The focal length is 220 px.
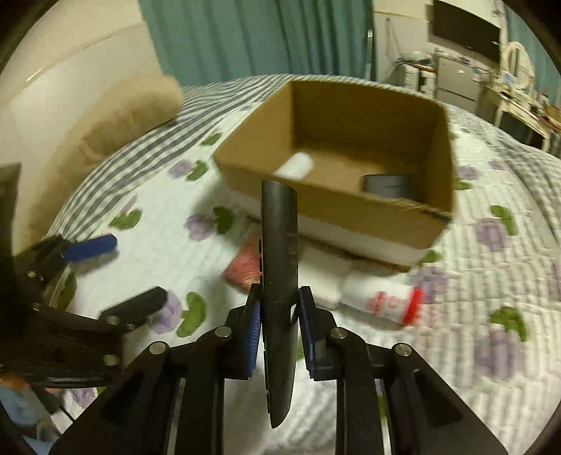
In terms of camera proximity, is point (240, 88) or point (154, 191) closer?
point (154, 191)

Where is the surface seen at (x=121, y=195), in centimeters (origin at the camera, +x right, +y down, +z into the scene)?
(-21.9, -5.6, 23.7)

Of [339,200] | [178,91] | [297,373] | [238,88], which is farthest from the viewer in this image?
[238,88]

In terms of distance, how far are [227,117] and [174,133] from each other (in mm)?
147

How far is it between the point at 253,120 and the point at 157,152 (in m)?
0.174

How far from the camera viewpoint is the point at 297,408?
147 mm

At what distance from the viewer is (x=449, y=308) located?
153mm

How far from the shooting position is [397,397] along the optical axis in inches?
1.74

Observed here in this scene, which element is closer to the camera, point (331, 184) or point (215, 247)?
point (215, 247)

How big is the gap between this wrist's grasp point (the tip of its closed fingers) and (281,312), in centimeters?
3.2

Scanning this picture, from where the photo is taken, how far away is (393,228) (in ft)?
0.456

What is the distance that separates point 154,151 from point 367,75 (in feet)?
7.321

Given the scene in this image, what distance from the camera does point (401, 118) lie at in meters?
0.218

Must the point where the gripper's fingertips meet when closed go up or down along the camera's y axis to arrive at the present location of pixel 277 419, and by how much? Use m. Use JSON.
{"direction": "down", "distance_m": 0.083}

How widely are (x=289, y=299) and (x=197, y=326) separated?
146mm

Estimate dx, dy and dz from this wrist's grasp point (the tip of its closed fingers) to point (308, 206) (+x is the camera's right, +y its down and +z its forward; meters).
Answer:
(0.021, -0.059, 0.039)

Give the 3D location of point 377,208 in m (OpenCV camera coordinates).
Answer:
(0.064, -0.018, 0.132)

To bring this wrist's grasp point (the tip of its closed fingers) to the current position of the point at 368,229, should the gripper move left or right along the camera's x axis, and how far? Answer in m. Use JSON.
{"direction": "right", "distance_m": 0.066}

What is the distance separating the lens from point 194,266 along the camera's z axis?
235 millimetres

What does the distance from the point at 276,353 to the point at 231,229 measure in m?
0.192

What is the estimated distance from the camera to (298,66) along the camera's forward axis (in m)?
1.793

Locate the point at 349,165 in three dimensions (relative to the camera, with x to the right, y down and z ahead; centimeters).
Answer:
(10.1, -10.3, 29.4)

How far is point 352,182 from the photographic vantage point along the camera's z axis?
0.276 meters

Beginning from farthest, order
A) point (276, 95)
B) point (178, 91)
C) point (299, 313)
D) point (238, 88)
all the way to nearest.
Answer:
point (238, 88) → point (178, 91) → point (276, 95) → point (299, 313)

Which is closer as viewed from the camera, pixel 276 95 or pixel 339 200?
pixel 339 200

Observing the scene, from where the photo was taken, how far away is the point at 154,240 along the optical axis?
0.231 m

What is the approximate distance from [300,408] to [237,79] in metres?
0.910
